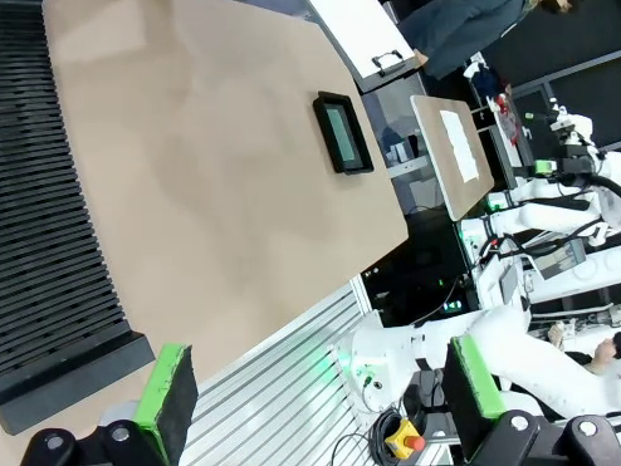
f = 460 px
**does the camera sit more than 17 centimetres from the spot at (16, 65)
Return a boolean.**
true

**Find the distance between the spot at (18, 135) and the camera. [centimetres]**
39.7 centimetres

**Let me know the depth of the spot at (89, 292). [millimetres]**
428 millimetres

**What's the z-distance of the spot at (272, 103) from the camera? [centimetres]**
82.4 centimetres

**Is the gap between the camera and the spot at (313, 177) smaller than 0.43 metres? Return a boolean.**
false

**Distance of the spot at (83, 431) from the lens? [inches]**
15.4 inches

